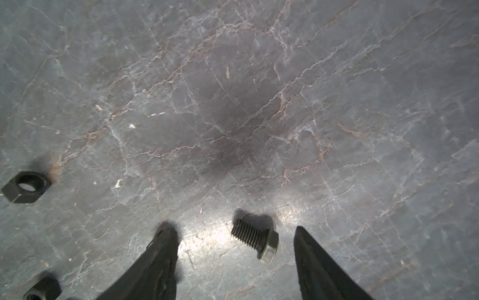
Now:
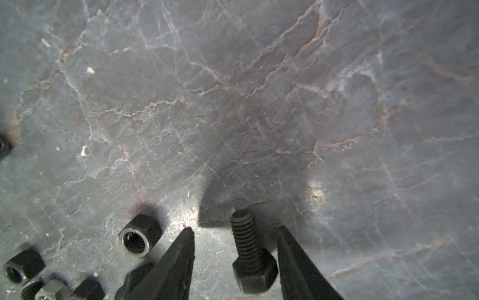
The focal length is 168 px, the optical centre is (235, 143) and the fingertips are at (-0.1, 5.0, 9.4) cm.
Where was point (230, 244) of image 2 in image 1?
[232, 246]
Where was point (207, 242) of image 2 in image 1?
[214, 248]
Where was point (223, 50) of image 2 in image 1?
[226, 115]
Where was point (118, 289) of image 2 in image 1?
out of view
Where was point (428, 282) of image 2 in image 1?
[361, 256]
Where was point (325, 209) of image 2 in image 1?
[294, 213]
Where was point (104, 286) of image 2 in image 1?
out of view
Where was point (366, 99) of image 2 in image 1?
[310, 144]
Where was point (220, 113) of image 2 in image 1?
[224, 153]
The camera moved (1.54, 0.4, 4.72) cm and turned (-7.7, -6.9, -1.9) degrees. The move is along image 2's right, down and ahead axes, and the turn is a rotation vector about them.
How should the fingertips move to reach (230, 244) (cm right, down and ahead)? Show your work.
Match in image 1: (232, 246)
Lens distortion: small
With the camera's turn undone = (232, 246) rotated by (7.7, 6.9, 1.9) degrees = (249, 218)
Shift in y = 218 - 244 = -26 px
Pixels from centre = 218 - 143 = 75 px
Depth = (focal length × move down - pixels from centre × move ahead) / shift = (168 × 0.4 - 75 × 4.72) / (-26) = (67.2 - 354) / (-26) = -286.8 / (-26) = 11.0 cm
Right of the camera ≈ -0.3 cm
Down from the camera ≈ 6.2 cm
Offset = (right, down, depth) - fingertips = (-0.3, 6.2, 11.0) - (-0.1, 5.0, 9.4) = (-0.2, 1.2, 1.6) cm
Is that point where the fingertips would close? maybe
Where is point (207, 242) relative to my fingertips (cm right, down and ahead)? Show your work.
Match in image 1: (214, 248)
Lens distortion: small
With the camera's turn undone = (214, 248) rotated by (7.7, 6.9, 1.9) degrees = (232, 218)
Shift in x = 232 - 207 = 25 px
Pixels from centre = 232 - 235 = -3 px
Depth = (focal length × move right - pixels from centre × move ahead) / shift = (168 × 1.54 - (-3) × 4.72) / 25 = (258.72 - (-14.16)) / 25 = 272.88 / 25 = 10.9 cm
Right of the camera ≈ -1.8 cm
Down from the camera ≈ 6.0 cm
Offset = (right, down, depth) - fingertips = (-1.8, 6.0, 10.9) - (-0.1, 5.0, 9.4) = (-1.7, 1.0, 1.5) cm
Is that point where the fingertips would close? maybe
